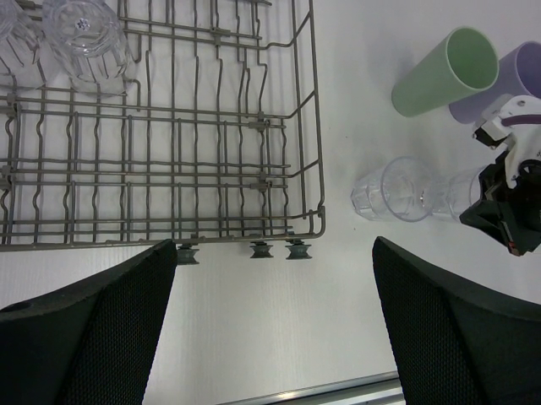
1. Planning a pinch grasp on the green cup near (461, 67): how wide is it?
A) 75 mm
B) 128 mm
A
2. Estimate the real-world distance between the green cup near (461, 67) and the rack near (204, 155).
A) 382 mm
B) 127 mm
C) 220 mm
A
